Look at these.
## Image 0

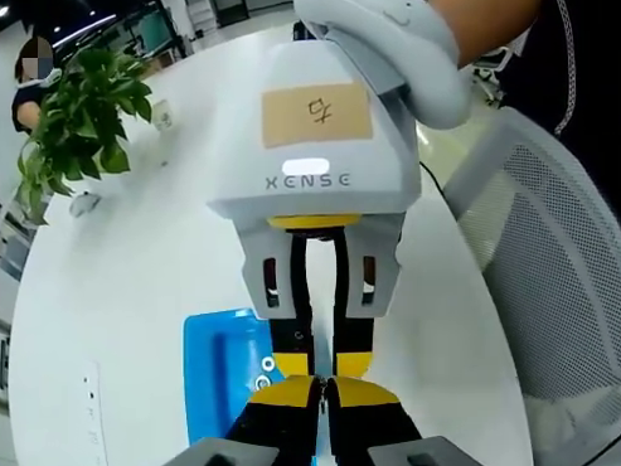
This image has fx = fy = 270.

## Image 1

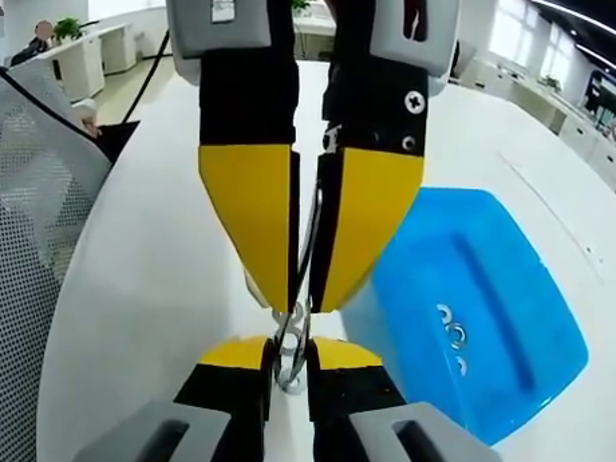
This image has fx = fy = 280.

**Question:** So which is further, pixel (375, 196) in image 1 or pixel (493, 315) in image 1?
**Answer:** Pixel (493, 315) in image 1

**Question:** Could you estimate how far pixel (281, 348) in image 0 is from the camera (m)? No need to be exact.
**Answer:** Approx. 0.14 m

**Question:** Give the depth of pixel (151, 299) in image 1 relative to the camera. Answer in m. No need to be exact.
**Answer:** Approx. 0.16 m

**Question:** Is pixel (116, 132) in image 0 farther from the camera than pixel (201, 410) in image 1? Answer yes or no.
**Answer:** Yes

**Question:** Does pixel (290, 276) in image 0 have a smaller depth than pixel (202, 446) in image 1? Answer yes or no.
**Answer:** No

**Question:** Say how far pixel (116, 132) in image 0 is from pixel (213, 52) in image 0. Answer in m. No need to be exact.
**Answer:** Approx. 1.03 m

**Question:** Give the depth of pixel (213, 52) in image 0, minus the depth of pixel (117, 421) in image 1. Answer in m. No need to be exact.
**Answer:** 0.98 m

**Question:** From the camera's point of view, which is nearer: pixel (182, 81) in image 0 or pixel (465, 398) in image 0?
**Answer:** Pixel (465, 398) in image 0

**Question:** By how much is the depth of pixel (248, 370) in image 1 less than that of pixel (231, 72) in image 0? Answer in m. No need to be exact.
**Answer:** 0.70 m

